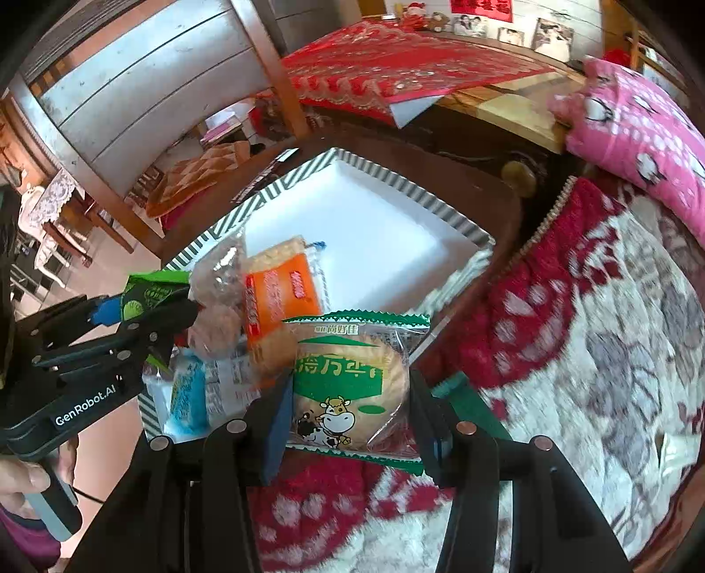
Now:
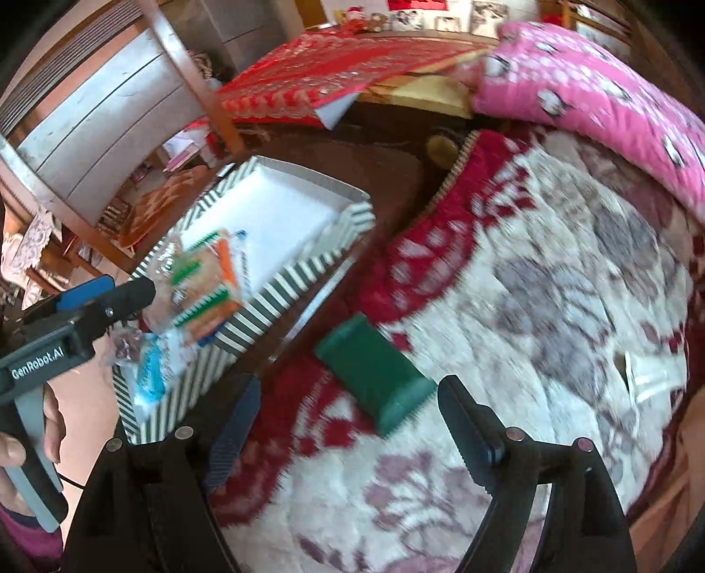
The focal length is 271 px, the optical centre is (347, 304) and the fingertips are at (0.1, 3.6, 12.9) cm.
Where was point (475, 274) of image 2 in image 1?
[574, 346]
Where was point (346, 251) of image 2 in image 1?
[456, 298]
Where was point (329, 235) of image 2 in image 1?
[454, 283]
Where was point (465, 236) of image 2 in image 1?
[564, 298]
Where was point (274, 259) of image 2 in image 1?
[364, 289]
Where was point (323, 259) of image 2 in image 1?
[437, 307]
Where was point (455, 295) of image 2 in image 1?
[556, 368]
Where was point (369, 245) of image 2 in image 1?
[474, 291]
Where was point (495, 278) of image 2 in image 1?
[587, 352]
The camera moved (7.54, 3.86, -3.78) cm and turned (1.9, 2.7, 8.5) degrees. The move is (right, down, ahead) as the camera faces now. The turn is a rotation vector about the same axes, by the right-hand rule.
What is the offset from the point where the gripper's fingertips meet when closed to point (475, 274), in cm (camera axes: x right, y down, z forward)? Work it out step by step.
Match in image 1: (574, 346)
Lens distortion: too large to triangulate
Estimated depth ≈ 20.7 cm
Right of the camera ≈ 10.6 cm
Down from the camera ≈ -2.5 cm
From the fingertips = (right, down, depth) − fingertips = (10.6, -2.5, 20.7) − (0.1, 3.6, 12.9) = (10.5, -6.1, 7.8) cm
Between the fingers? no
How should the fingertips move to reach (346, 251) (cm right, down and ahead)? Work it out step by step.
Match in image 1: (456, 298)
Lens distortion: small
Corrected for the turn = (456, 298) rotated by (-1.9, -2.7, -8.5) degrees = (440, 292)
Parallax in x = 440 − 346 = 94 px
Pixels from centre = 440 − 347 = 93 px
Depth = (focal length × move right − pixels from centre × move ahead) ÷ parallax = (271 × 7.54 − 93 × (-3.78)) ÷ 94 = (2043.34 − (-351.54)) ÷ 94 = 2394.88 ÷ 94 = 25.5 cm
Right of the camera = (x − centre x) × depth ÷ focal length = (346 − 347) × 25.5 ÷ 271 = -0.1 cm
Down from the camera = (y − centre y) × depth ÷ focal length = (251 − 304) × 25.5 ÷ 271 = -5.0 cm
From the fingertips = (right, down, depth) − fingertips = (-0.1, -5.0, 25.5) − (0.1, 3.6, 12.9) = (-0.2, -8.6, 12.6) cm
Between the fingers? no
